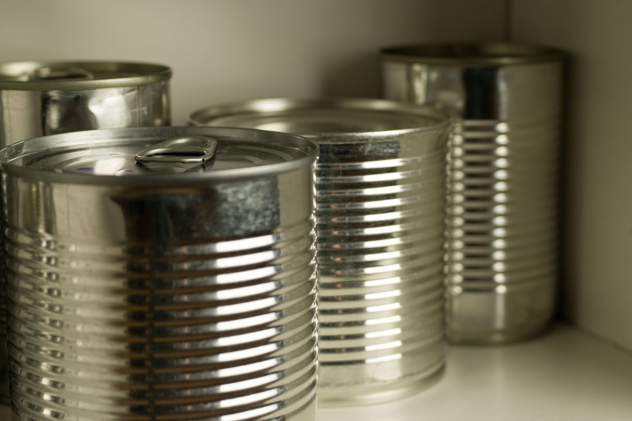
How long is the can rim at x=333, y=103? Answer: 4.0 inches.
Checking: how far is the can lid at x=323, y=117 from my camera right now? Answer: 18.0 inches.
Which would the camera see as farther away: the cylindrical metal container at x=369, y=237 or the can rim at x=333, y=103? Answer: The can rim.
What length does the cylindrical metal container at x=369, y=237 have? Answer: 4.2 inches.
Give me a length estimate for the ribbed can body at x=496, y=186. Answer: 4.6 inches.
